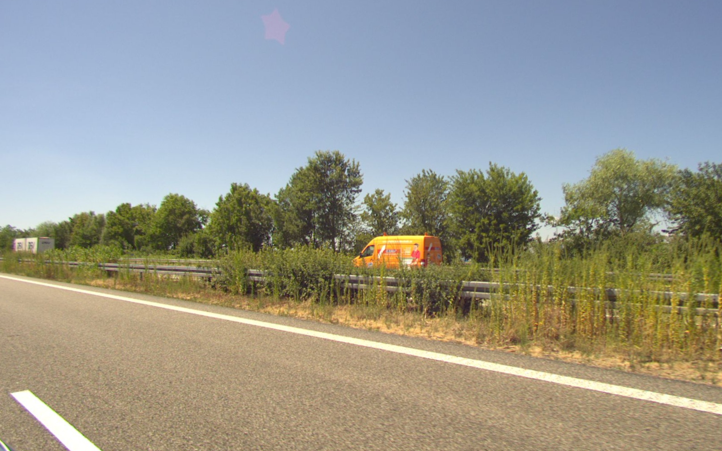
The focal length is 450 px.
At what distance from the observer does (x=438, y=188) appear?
128ft

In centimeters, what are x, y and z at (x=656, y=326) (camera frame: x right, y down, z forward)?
(421, 140, 623)

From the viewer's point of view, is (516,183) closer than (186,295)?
No

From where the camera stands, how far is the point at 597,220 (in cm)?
3035

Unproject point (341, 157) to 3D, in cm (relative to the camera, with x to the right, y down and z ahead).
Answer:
(-182, -636, 4348)

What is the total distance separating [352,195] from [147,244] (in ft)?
155

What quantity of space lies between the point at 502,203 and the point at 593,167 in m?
8.46

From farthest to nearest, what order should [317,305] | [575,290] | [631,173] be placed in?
1. [631,173]
2. [317,305]
3. [575,290]

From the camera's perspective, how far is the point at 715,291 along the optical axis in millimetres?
6291

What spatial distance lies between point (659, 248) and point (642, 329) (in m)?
22.3

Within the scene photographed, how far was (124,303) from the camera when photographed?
12.3m

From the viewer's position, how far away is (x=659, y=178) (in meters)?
29.6

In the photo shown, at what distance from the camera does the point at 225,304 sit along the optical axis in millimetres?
11819

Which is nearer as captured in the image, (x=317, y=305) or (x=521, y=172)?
(x=317, y=305)

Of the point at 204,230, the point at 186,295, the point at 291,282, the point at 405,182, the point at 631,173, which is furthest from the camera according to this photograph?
the point at 204,230

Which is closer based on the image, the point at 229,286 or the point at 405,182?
the point at 229,286

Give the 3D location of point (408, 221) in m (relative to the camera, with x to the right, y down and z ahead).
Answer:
(4.13, -0.31, 39.11)

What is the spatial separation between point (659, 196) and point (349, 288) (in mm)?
28023

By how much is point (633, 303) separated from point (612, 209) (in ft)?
90.1

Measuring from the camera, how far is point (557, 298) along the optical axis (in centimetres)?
690

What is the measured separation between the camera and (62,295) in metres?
14.7

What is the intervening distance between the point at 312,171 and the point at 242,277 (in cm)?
3078

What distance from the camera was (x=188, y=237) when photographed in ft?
203
